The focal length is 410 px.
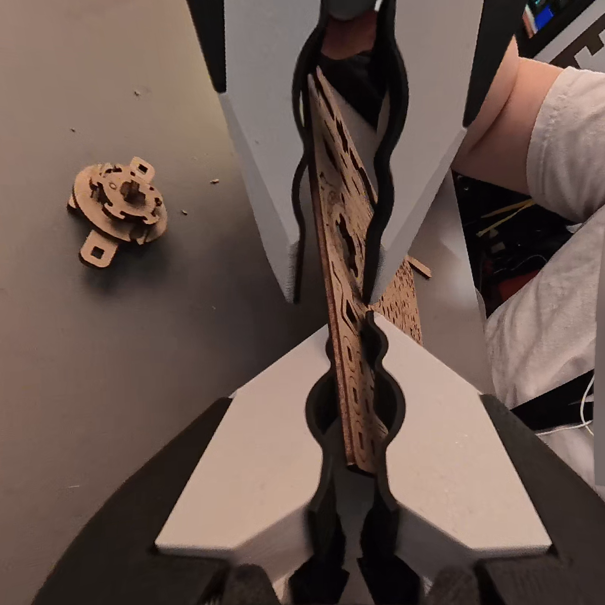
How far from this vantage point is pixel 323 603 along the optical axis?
0.153 meters

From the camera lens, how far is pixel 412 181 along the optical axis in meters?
0.129

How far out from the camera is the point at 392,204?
13.2 cm

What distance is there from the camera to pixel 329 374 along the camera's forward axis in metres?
0.102

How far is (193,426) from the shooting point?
0.089m

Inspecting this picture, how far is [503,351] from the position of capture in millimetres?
358

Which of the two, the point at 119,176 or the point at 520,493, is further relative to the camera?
the point at 119,176

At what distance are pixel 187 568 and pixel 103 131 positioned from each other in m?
0.180

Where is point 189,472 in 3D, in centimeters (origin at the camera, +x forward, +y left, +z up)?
(7.8, 2.1, -3.3)

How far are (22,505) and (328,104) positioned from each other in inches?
6.96

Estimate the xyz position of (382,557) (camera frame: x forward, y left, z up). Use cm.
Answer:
(17.5, -3.8, -12.1)

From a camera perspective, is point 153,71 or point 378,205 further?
point 153,71

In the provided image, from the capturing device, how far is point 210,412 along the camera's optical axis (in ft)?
0.305

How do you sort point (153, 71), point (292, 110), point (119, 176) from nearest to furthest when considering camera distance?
point (292, 110)
point (119, 176)
point (153, 71)

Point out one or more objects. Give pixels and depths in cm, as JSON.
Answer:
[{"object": "grey table", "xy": [8, 396], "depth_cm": 12.9}, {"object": "thin laser-cut wooden sheet", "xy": [353, 396], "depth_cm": 10.8}]

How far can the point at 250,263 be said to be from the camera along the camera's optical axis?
0.693 ft

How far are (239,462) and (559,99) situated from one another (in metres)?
0.380

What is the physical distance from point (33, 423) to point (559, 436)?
0.318m
